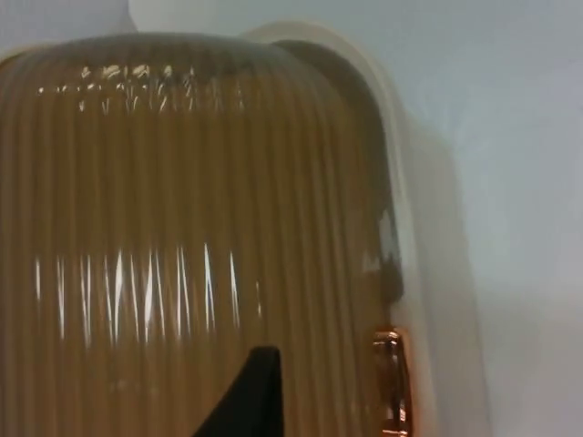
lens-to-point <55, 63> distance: 0.235 meters
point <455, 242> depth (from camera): 0.341 meters
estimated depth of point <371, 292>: 0.234 meters
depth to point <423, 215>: 0.349 meters
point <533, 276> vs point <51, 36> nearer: point <533, 276>
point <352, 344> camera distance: 0.224 meters
